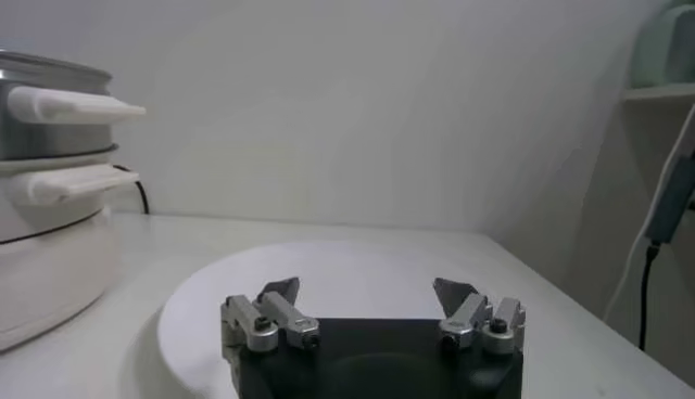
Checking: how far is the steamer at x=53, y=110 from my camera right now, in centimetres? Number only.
24.5

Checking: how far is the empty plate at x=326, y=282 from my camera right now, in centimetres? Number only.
42.3

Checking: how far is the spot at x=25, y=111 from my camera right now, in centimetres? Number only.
24.4

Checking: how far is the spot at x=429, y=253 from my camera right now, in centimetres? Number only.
55.5

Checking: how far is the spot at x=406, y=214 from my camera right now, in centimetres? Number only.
66.3

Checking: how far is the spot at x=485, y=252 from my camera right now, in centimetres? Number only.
57.7

